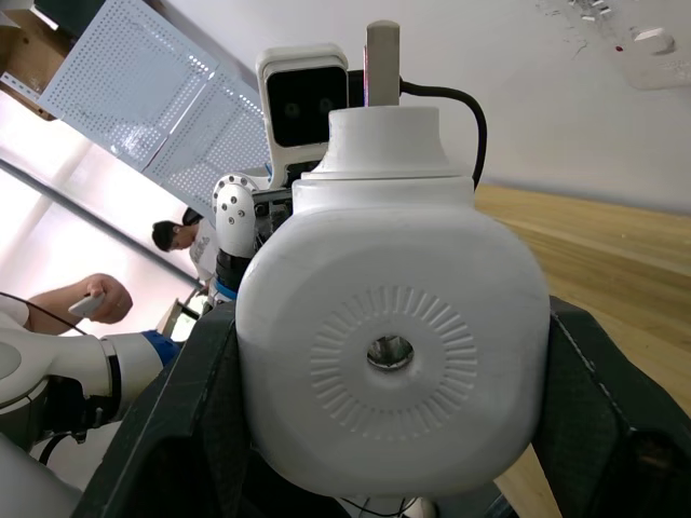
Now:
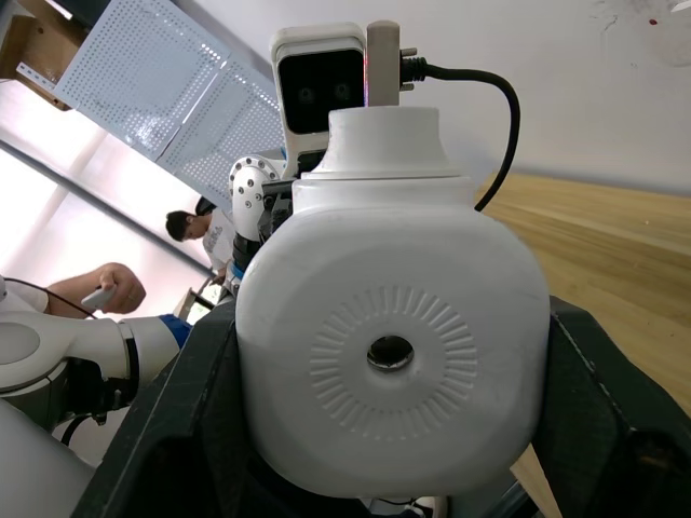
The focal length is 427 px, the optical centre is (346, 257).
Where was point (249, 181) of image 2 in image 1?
[233, 198]
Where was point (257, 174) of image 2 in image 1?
[240, 191]
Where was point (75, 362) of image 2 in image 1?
[56, 380]
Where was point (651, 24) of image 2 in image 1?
[617, 50]
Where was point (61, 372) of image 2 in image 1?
[41, 391]
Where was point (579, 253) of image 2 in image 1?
[558, 265]
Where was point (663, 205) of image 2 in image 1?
[637, 219]
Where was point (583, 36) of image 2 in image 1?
[557, 58]
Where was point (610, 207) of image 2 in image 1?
[588, 221]
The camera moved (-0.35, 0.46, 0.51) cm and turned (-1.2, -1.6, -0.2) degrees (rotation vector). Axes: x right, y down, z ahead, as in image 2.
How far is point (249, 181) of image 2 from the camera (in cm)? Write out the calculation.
In image 1: (233, 198)
Lens distortion: small
Corrected for the turn = (233, 198) rotated by (1.2, 1.6, 0.2) degrees = (246, 189)
Parallax in y = 189 − 181 = 8 px, too small to triangulate
Depth ≈ 31.5 cm
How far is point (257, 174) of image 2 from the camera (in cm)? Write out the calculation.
In image 1: (240, 191)
Lens distortion: small
Corrected for the turn = (240, 191) rotated by (1.2, 1.6, 0.2) degrees = (252, 182)
Parallax in y = 182 − 174 = 8 px, too small to triangulate
Depth ≈ 31.3 cm
